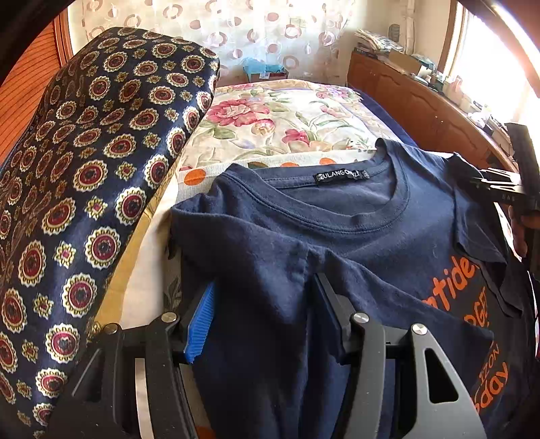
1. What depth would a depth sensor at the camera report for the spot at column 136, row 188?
7.0 cm
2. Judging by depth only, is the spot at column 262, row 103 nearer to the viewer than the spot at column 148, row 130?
no
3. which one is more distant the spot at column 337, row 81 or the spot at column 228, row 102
the spot at column 337, row 81
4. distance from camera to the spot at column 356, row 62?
132.2 cm
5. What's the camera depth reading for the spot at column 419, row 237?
14.4 cm
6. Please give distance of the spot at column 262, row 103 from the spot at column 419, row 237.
85.2 cm
